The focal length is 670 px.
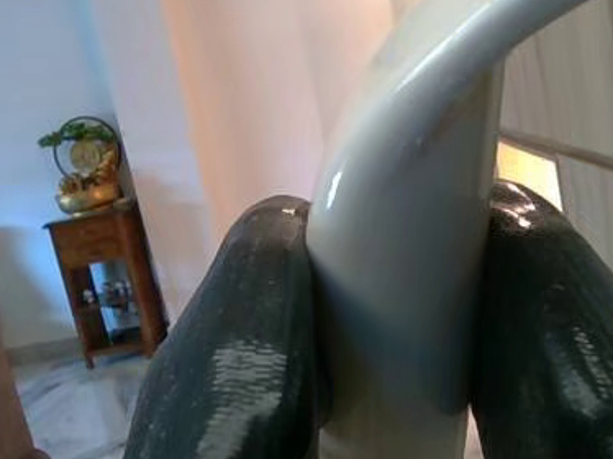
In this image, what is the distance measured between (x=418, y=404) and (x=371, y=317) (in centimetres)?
1.6

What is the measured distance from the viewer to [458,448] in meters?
0.09

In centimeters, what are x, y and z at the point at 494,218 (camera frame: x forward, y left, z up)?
(7.8, -2.2, 0.1)

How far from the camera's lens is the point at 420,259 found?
2.80 inches

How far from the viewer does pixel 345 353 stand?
0.08m

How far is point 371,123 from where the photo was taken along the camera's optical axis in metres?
0.07

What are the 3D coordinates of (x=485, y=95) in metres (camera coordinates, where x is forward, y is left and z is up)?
(0.065, -0.018, 0.013)

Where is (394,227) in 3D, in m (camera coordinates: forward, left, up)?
(0.069, -0.009, 0.000)

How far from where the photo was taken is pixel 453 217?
69 millimetres

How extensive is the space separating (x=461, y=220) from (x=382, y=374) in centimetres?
2.2

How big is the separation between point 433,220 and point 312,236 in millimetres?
14

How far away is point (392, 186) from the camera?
67mm

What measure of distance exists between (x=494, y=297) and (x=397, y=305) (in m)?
0.01

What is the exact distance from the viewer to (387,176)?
66mm

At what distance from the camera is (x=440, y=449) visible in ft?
0.29

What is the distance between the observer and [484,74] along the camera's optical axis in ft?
0.20
